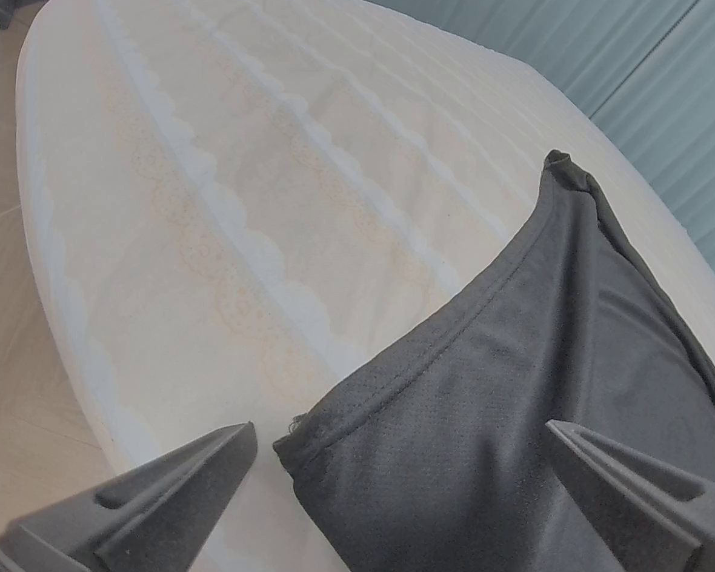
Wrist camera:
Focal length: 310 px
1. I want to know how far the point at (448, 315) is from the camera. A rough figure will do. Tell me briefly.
Looks like 141 mm.
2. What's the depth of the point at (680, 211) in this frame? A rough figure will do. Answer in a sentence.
Its depth is about 953 mm.
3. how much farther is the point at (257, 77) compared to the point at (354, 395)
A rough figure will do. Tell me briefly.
by 86 mm
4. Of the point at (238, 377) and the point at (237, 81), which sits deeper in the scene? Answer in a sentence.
It would be the point at (237, 81).
